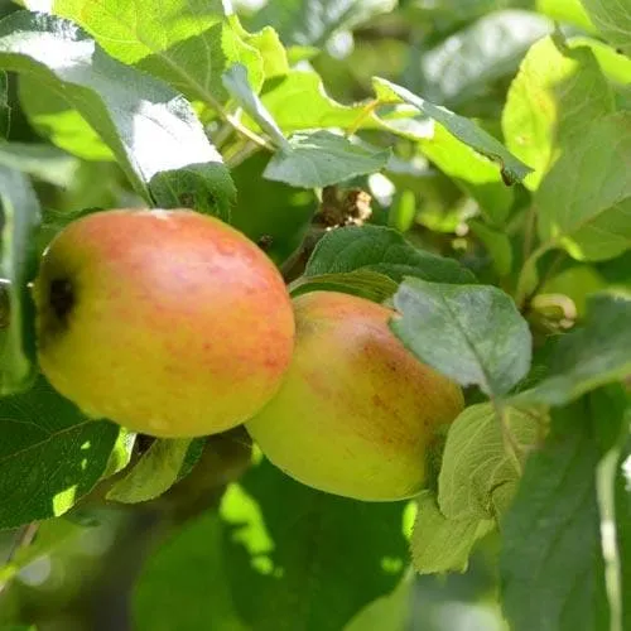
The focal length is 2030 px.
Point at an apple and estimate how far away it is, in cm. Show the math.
Position in the image: (163, 321)
Endpoints: (37, 280), (289, 361)
Apparent size = sqrt((289 - 37)^2 + (361 - 280)^2) = 265 px
True size ≈ 6.8 cm
Distance = focal length * true size / apparent size = 2030 * 6.8 / 265 = 52.1 cm
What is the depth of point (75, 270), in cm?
52.1
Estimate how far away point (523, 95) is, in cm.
68.8
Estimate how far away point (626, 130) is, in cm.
63.1
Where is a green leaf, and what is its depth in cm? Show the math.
Position in the image: (380, 256)
Endpoints: (316, 246), (472, 274)
Apparent size = sqrt((472 - 316)^2 + (274 - 246)^2) = 158 px
True size ≈ 4.9 cm
Distance = focal length * true size / apparent size = 2030 * 4.9 / 158 = 63.0 cm
